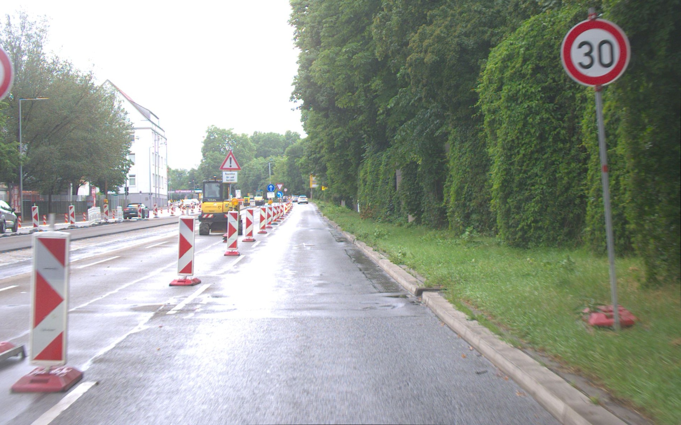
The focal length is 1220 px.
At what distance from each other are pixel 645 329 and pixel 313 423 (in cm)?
379

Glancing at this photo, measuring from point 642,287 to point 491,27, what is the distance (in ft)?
56.3

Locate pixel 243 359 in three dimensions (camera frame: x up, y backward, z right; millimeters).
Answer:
(-1486, -12026, -937)

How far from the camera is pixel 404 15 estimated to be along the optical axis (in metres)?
37.9

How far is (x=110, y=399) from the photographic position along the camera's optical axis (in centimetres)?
944

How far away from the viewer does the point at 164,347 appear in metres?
13.0

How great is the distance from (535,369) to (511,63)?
17.5 m

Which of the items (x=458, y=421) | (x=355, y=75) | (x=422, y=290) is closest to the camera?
(x=458, y=421)

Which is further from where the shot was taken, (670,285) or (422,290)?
(422,290)

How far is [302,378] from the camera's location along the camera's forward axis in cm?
1059

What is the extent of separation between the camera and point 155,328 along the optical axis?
49.1 feet

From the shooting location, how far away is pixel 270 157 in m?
46.0

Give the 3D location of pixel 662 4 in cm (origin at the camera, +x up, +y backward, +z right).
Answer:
(245, -1464, 390)

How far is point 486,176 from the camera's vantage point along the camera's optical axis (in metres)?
33.2

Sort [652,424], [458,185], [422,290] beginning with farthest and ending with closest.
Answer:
1. [458,185]
2. [422,290]
3. [652,424]

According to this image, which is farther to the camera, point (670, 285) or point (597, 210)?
point (597, 210)

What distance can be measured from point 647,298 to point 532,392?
5262 millimetres

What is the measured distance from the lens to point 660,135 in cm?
1514

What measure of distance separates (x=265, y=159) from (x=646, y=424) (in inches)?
1530

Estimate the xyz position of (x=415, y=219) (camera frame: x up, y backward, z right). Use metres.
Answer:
(-0.49, -55.07, 3.50)

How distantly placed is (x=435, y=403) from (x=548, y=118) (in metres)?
17.6

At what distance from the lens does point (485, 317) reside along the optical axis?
585 inches

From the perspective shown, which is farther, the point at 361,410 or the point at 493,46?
the point at 493,46
